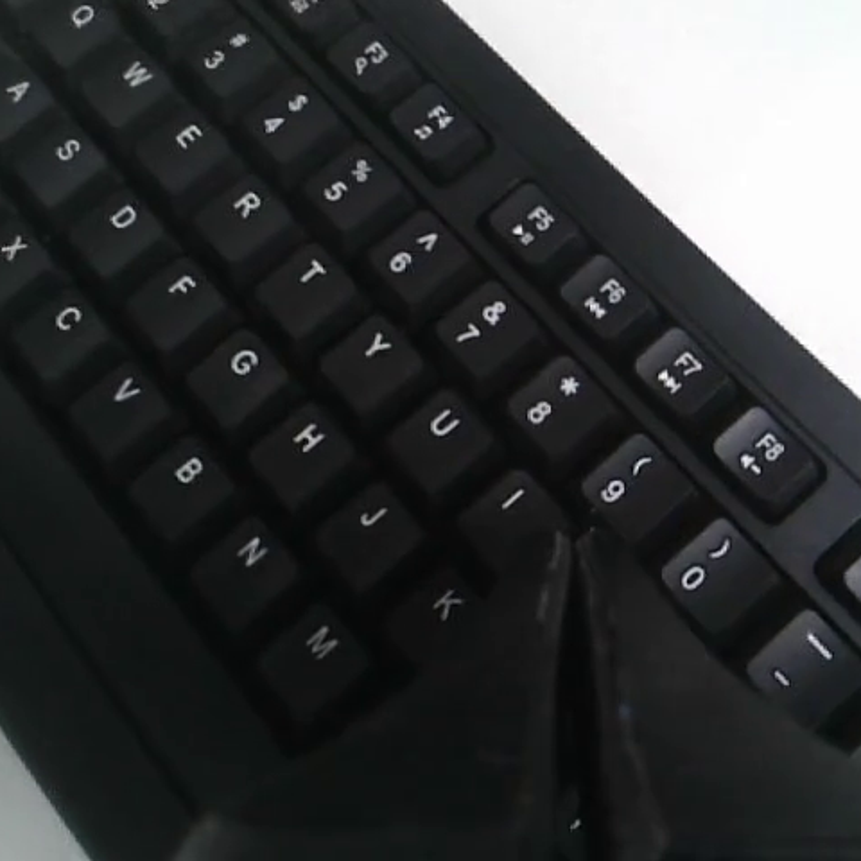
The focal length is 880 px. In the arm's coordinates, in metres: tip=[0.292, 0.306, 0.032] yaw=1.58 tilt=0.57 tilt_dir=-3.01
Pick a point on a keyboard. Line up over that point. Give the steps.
Keyboard: at (316, 323)
Going straight down, the gripper lands at: (576, 634)
Error right in the image ≈ -0.048 m
Error up in the image ≈ 0.052 m
Image right, in the arm's axes = (cos(yaw), sin(yaw)) = (cos(1.58), sin(1.58)) = (-0.009, 1.000)
Image up, in the arm's axes = (-sin(yaw), cos(yaw)) = (-1.000, -0.009)
Move = error right · image right + error up · image up = -0.048 · (-0.009, 1.000) + 0.052 · (-1.000, -0.009) = (-0.052, -0.048) m
Target = tip + move = (0.292, 0.306) + (-0.052, -0.048) = (0.240, 0.258) m
Distance to move = √((-0.052)² + (-0.048)²) = 0.071 m
Lined up before the move (within 0.02 m)? 0.071 ≥ 0.02, so no
